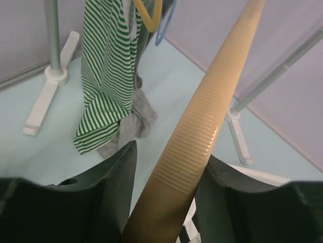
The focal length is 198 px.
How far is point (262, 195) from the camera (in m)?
0.044
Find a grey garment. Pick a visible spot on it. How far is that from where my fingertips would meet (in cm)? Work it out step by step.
Where the fingertips would meet: at (161, 145), depth ≈ 14.9 cm
Grey garment: at (135, 121), depth ≈ 52.5 cm
Ahead = object depth - fingertip depth = 52.5 - 14.9 = 37.6 cm
Right of the fingertips ≈ -7.4 cm
Down from the fingertips ≈ -1.9 cm
Straight-line distance = √(ahead² + right² + down²) = √(37.6² + (-7.4)² + (-1.9)²) = 38.4 cm
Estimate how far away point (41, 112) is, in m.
0.463
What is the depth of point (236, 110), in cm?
67.9
